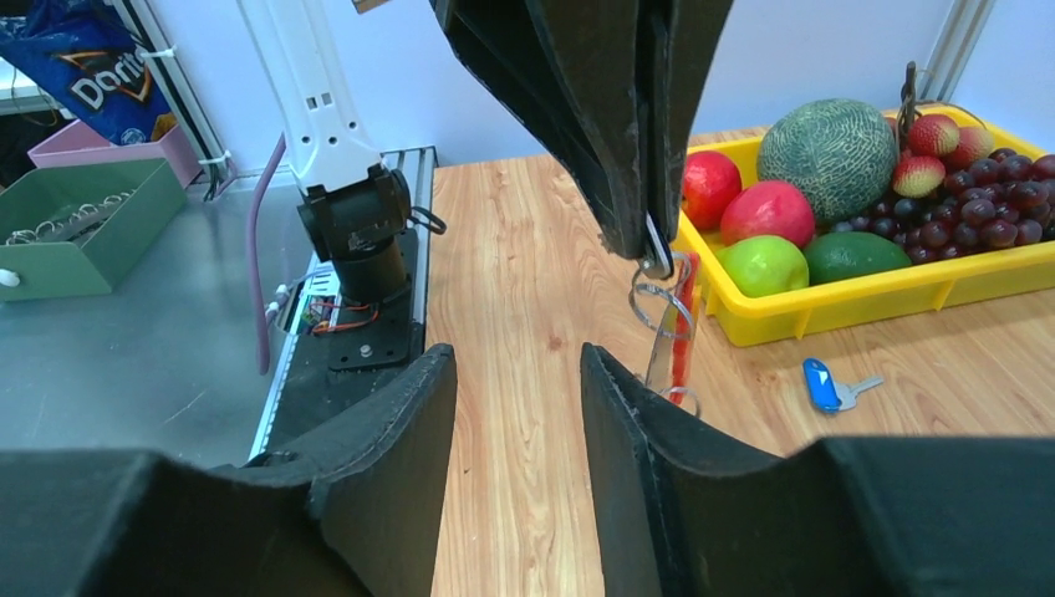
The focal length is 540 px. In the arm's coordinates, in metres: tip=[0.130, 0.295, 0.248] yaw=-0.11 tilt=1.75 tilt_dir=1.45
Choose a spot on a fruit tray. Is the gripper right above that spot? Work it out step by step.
Fruit tray: pixel (921, 289)
Spot straight below the gripper: below the picture
Error right in the picture ≈ 0.312 m
Error up in the picture ≈ 0.228 m
Picture right, in the arm's axes = (cos(yaw), sin(yaw)) = (cos(-0.11), sin(-0.11)) = (0.994, -0.110)
Picture up, in the arm's axes = (-sin(yaw), cos(yaw)) = (0.110, 0.994)
Move = error right × picture right + error up × picture up = 0.312 × (0.994, -0.110) + 0.228 × (0.110, 0.994) = (0.335, 0.192) m
Target = tip + move = (0.130, 0.295) + (0.335, 0.192) = (0.465, 0.487) m
Length of the move = √(0.335² + 0.192²) = 0.386 m
Lined up (within 0.02 m)? 0.386 ≥ 0.02, so no
